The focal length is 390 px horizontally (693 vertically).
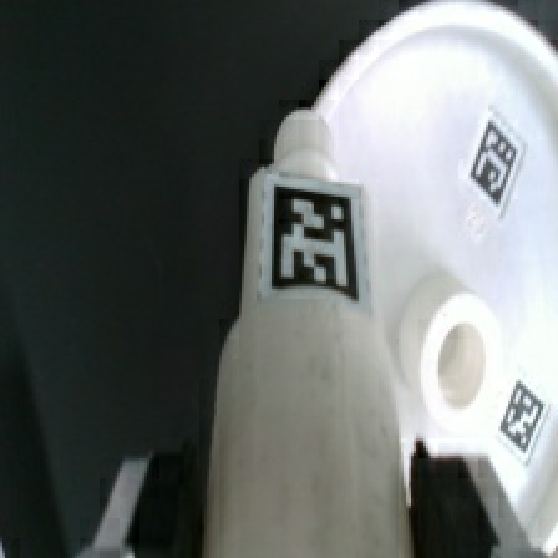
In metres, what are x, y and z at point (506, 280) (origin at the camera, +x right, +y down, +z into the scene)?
(0.127, 0.002, 0.224)

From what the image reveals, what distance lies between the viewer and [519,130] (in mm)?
214

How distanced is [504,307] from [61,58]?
247 millimetres

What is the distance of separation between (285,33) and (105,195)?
0.10 metres

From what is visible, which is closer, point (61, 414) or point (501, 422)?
point (61, 414)

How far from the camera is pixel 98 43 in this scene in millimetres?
192

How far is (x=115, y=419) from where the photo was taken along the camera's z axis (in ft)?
0.71

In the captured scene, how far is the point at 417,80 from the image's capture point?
0.21m

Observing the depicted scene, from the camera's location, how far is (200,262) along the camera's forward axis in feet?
0.69

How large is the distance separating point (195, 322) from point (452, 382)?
0.464ft

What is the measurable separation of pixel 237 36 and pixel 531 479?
228 mm

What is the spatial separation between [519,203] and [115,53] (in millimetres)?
218

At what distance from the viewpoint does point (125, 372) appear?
21.3 cm

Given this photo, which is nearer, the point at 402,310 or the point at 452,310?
the point at 452,310

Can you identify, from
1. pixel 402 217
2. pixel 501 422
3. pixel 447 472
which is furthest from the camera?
pixel 501 422

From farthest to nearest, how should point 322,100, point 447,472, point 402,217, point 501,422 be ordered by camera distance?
1. point 501,422
2. point 402,217
3. point 322,100
4. point 447,472

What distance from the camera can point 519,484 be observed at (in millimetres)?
242

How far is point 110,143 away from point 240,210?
6.7 centimetres

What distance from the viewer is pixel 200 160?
203 millimetres

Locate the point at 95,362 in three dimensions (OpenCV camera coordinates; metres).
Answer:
(-0.100, 0.026, 0.211)

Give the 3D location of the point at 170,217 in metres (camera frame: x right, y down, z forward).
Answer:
(-0.059, -0.017, 0.205)

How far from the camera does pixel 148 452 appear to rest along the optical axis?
22.0cm

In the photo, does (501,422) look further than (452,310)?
Yes
